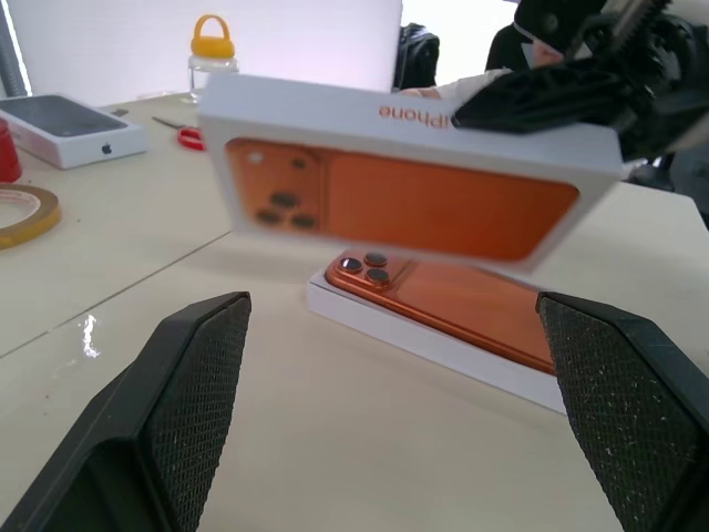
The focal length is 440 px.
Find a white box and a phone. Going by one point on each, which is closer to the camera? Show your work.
White box: at (382, 161), depth ≈ 18.2 cm
Phone: at (350, 196), depth ≈ 20.5 cm
Depths: 18.2 < 20.5
Closer to the camera: white box
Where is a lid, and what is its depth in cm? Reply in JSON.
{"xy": [213, 47], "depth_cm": 65.3}
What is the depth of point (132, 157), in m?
0.473
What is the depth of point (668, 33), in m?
0.171
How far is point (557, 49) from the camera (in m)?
0.214
